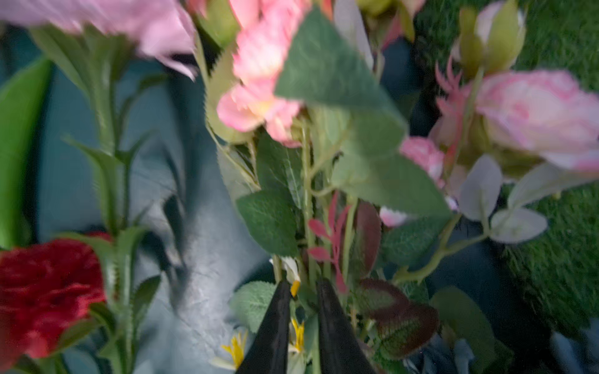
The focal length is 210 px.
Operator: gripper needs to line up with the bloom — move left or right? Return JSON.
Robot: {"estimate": "left"}
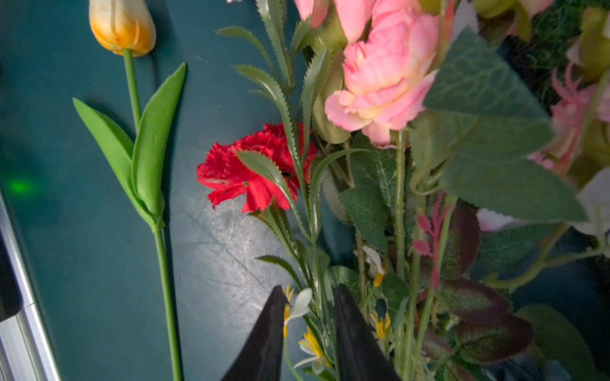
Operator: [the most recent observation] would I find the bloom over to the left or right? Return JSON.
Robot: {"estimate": "left"}
